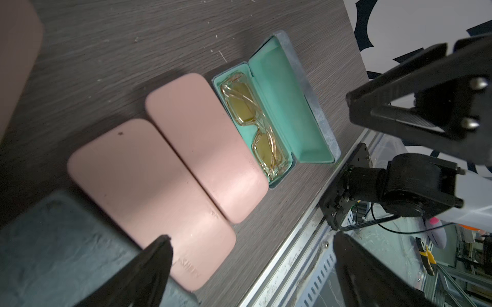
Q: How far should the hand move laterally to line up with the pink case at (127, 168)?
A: Left 4.1 inches
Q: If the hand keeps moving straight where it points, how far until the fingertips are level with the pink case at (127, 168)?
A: 2.3 inches
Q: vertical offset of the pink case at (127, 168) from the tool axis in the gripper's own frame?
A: Up 0.3 inches
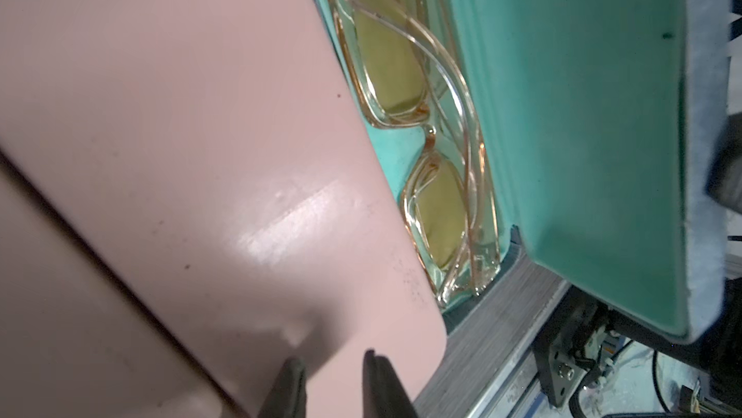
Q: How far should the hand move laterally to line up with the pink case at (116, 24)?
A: Left 1.5 inches
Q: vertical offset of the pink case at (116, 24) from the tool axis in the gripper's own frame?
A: Up 3.3 inches
